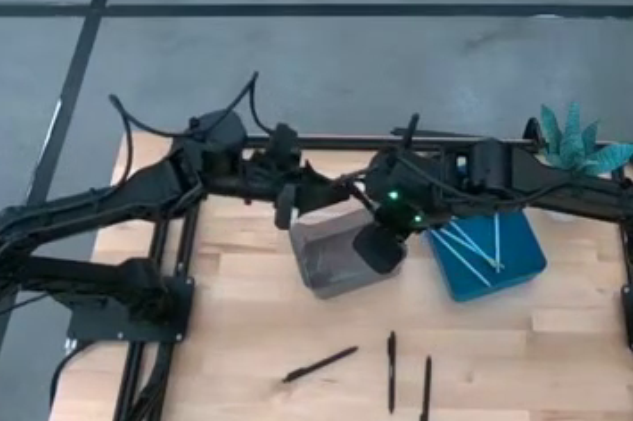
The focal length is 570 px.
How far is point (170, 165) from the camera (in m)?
0.763
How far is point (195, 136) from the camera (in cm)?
70.8
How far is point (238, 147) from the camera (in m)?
0.740
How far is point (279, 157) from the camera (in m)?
0.775
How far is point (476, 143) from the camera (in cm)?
64.0
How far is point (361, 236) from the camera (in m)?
0.729
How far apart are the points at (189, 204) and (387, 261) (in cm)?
27.7
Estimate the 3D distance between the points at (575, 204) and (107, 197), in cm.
57.7
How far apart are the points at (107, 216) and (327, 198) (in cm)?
28.4
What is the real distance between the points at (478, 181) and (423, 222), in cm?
13.1
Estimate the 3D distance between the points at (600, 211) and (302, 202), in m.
0.387
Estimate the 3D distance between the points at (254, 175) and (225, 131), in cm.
8.4
